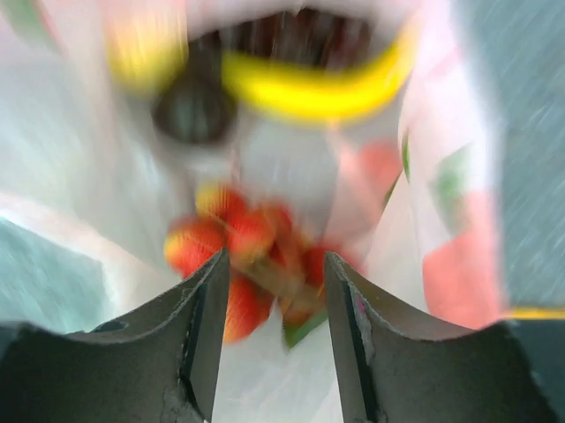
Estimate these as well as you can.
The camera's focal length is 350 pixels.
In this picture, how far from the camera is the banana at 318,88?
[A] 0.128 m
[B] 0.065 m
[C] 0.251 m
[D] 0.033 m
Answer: C
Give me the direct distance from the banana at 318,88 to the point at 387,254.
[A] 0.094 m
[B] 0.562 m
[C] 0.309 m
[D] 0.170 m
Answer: D
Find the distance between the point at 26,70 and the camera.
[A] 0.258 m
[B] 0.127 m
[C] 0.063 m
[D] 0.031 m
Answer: A
